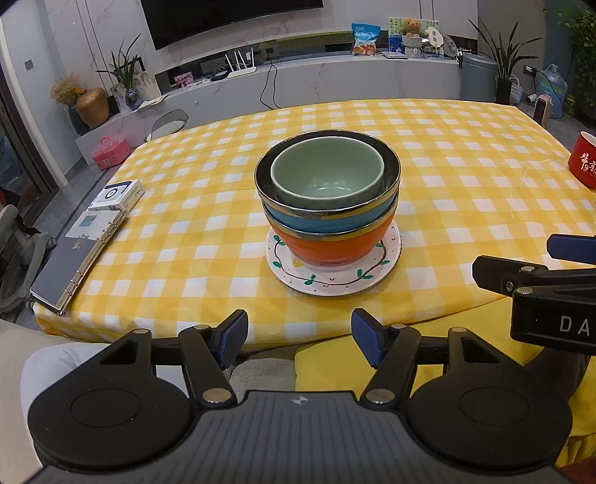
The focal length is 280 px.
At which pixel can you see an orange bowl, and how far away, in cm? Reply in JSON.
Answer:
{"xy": [332, 247], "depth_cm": 21.4}

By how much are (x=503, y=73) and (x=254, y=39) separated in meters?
1.760

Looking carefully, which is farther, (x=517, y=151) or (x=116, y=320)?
(x=517, y=151)

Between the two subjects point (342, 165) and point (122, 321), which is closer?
point (342, 165)

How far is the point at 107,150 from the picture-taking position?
1567mm

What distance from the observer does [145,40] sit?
133.7cm

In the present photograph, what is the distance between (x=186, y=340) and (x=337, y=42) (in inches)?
78.54

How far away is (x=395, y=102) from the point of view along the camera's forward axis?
0.577 m

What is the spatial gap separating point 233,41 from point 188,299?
1875mm

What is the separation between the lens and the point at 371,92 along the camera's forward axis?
1512 millimetres

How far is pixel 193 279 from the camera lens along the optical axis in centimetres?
31.1

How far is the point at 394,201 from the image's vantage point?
0.212 meters

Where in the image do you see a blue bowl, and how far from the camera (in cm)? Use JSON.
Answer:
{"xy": [328, 223], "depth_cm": 19.6}

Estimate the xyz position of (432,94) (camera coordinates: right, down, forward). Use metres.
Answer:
(0.875, -1.000, 1.461)

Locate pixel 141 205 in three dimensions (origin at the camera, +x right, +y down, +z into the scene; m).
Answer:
(-0.285, -0.078, 0.447)

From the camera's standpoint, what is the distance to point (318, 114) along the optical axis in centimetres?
57.0

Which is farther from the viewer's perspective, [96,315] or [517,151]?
[517,151]

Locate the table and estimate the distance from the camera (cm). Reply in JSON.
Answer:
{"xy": [466, 156], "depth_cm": 39.4}

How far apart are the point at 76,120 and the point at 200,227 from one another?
2361 mm

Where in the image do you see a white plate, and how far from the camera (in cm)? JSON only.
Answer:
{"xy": [332, 273], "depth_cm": 26.1}

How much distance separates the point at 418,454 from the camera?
0.128ft

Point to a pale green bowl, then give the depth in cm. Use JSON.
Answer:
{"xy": [327, 171], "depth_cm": 23.0}
